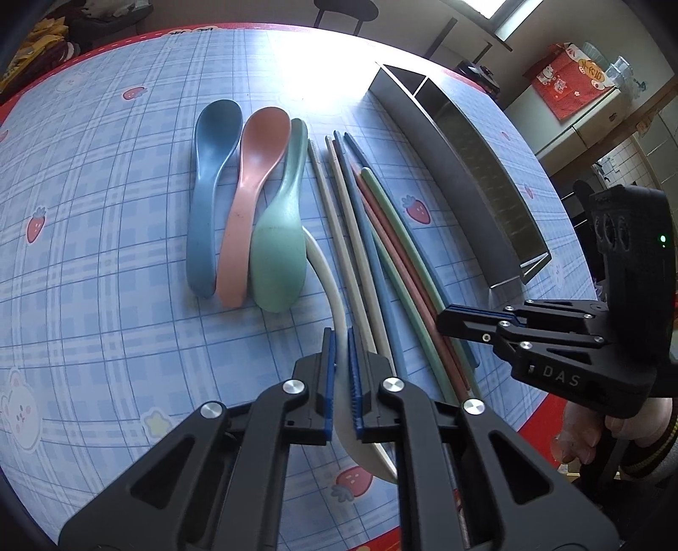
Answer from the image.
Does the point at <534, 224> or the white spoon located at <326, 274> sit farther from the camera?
point at <534, 224>
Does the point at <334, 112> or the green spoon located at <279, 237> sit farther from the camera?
point at <334, 112>
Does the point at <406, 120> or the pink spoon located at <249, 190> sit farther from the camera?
point at <406, 120>
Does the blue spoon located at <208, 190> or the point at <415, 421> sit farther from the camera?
blue spoon located at <208, 190>
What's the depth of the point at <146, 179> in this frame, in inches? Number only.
5.4
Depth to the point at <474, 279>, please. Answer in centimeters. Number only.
21.2
